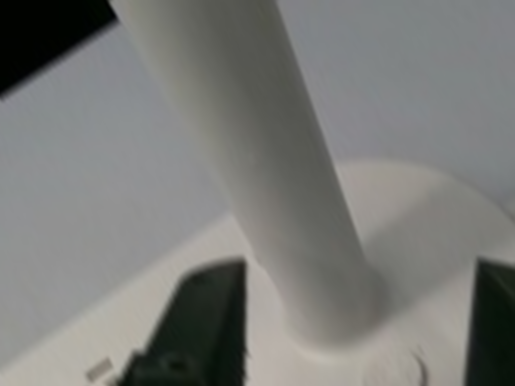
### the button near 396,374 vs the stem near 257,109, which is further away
The button.

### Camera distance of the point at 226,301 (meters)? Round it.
0.09 m.

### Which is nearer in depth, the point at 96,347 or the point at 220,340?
The point at 220,340.

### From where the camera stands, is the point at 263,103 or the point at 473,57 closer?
The point at 263,103.

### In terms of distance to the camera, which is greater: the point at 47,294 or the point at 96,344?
The point at 47,294.

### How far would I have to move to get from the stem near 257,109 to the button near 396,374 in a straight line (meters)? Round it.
0.08 m.

